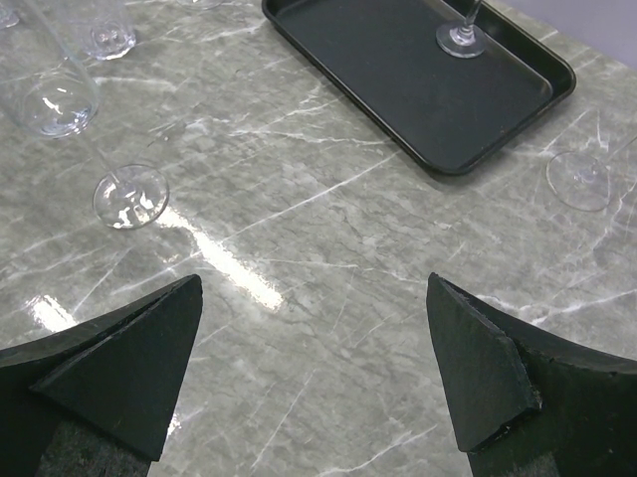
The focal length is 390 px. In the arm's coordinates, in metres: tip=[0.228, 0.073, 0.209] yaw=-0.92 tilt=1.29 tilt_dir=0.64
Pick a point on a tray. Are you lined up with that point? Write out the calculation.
Tray: at (452, 109)
Where the gripper would land if lowered vertically: (315, 355)
Gap right in the picture: about 0.155 m
Gap up in the picture: about 0.276 m
Picture right, in the arm's axes = (cos(yaw), sin(yaw)) = (cos(-0.92), sin(-0.92)) = (0.606, -0.796)
Picture up, in the arm's axes = (-sin(yaw), cos(yaw)) = (0.796, 0.606)
Move = gap right * picture right + gap up * picture up = 0.155 * (0.606, -0.796) + 0.276 * (0.796, 0.606) = (0.314, 0.044) m
Target = tip + move = (0.228, 0.073) + (0.314, 0.044) = (0.542, 0.117) m
Length of the move = sqrt(0.314^2 + 0.044^2) = 0.317 m
Lined up (within 0.02 m)? 0.317 >= 0.02, so no
